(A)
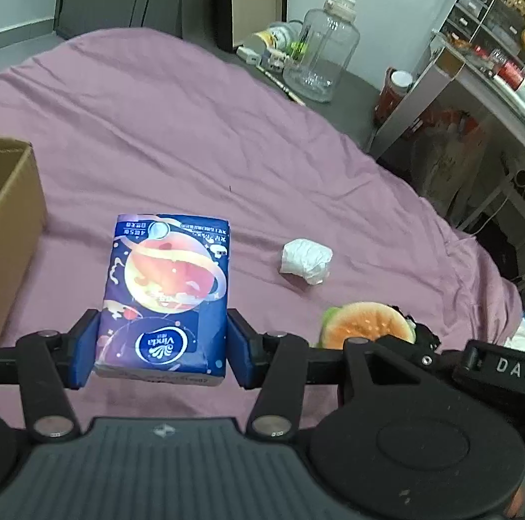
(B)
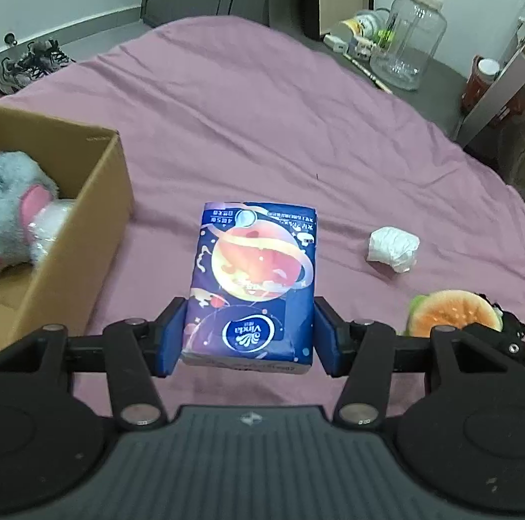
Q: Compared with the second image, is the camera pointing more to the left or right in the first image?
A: Right.
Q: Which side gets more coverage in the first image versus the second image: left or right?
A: Right.
